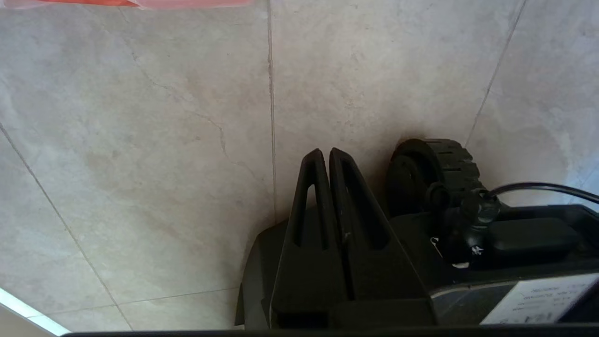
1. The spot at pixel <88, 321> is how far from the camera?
Approx. 22.3 inches.
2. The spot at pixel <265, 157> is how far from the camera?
Approx. 16.1 inches.
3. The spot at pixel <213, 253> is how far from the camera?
Approx. 20.0 inches.
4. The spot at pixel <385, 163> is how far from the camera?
Approx. 17.4 inches.
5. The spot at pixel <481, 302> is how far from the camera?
Approx. 9.2 inches.
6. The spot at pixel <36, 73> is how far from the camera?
Approx. 12.5 inches.
